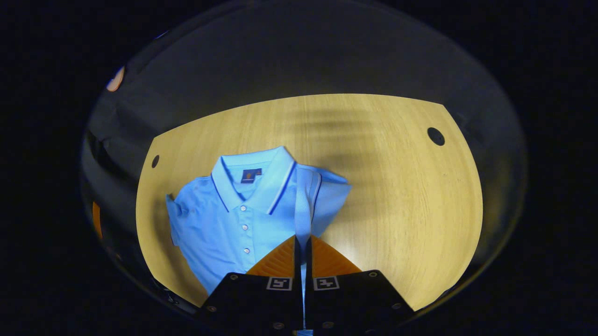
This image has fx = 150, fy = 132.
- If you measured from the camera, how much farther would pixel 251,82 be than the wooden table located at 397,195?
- 5.4 cm
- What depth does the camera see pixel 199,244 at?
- 21.8 cm
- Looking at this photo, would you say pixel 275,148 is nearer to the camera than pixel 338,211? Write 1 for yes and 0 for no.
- 0
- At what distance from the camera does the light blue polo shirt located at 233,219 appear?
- 22.7 cm
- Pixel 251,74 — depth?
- 23.9 cm
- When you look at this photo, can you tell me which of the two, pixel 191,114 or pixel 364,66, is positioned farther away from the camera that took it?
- pixel 191,114
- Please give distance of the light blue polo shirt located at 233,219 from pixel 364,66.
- 41.8 cm
